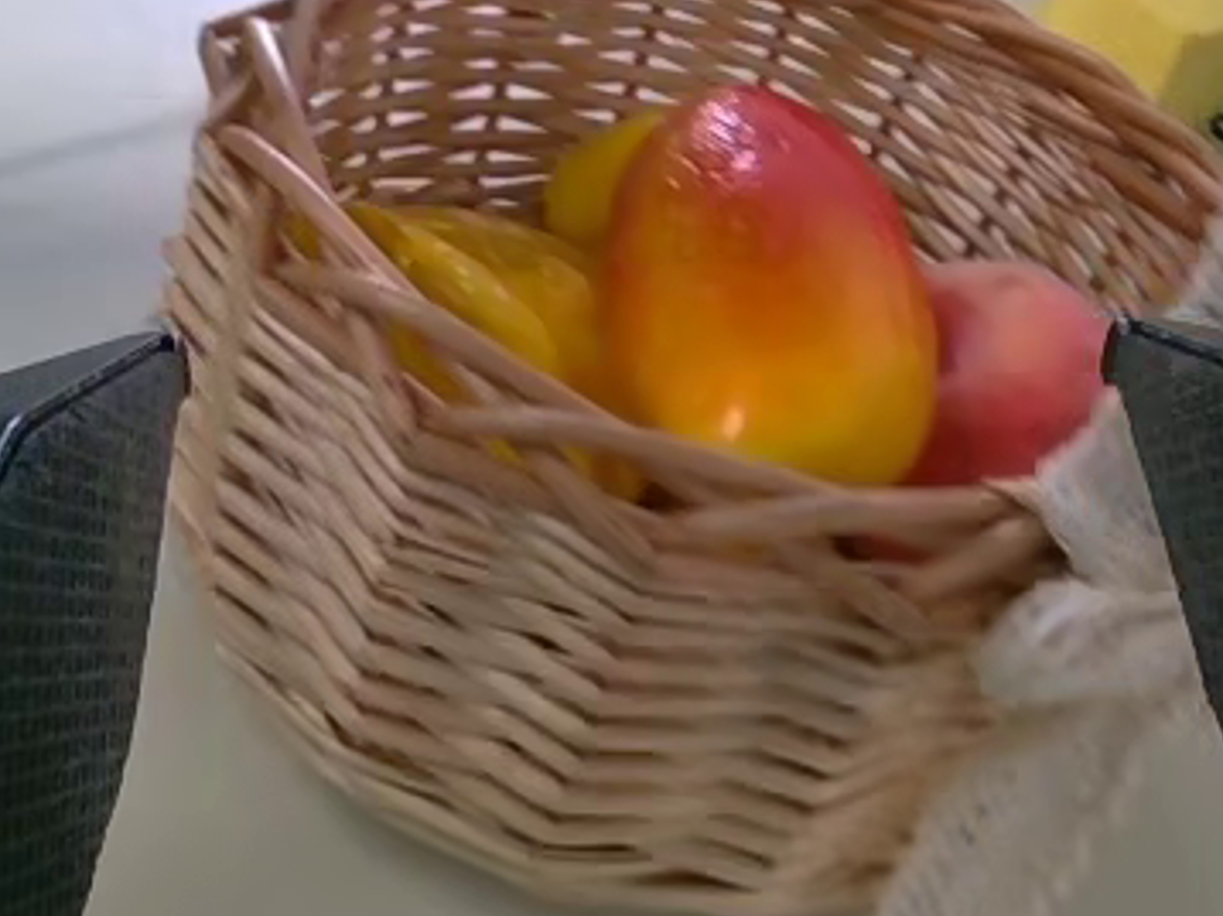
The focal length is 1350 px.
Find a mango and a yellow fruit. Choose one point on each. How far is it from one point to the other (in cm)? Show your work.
Mango: pixel (766, 302), depth ≈ 22.6 cm
Yellow fruit: pixel (568, 213), depth ≈ 30.6 cm
Offset in the image plane ≈ 3.7 cm
Depth offset = 30.6 − 22.6 = 8.0 cm
Distance = √(offset in the image plane² + depth offset²) = √(3.7² + 8.0²) = 8.8 cm
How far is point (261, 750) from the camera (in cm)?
24.4
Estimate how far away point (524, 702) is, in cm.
19.9
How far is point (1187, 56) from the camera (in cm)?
43.1
